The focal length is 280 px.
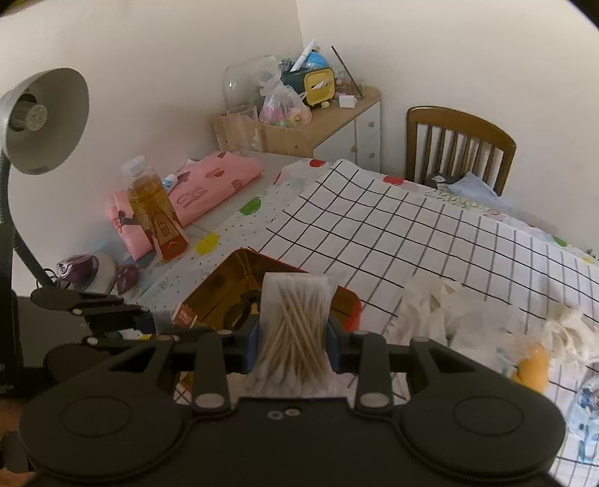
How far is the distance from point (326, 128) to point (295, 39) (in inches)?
23.24

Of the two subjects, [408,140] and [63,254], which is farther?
[408,140]

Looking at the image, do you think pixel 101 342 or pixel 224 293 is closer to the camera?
pixel 101 342

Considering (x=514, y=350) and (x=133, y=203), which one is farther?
(x=133, y=203)

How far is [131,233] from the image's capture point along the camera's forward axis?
19.69 inches

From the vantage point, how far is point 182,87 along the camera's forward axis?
64.9 cm

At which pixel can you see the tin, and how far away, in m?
[225, 285], 0.371 m

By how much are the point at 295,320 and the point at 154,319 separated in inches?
5.18

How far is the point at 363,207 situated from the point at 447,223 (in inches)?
6.17

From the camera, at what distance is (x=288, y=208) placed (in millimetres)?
504

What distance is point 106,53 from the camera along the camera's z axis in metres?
0.420

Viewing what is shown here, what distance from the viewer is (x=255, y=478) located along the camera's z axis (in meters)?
0.036

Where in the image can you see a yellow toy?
(534,369)

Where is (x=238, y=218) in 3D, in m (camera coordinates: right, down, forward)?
(-0.108, -0.070, 0.521)

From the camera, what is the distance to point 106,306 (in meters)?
0.180

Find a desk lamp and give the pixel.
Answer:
[41,120]

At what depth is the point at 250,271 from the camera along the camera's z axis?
39.0cm

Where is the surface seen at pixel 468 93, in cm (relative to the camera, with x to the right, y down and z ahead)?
(66.5, -62.0, 77.5)

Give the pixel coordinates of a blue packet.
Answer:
[588, 401]

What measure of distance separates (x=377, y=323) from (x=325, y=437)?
306 millimetres

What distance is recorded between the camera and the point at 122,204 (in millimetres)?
565
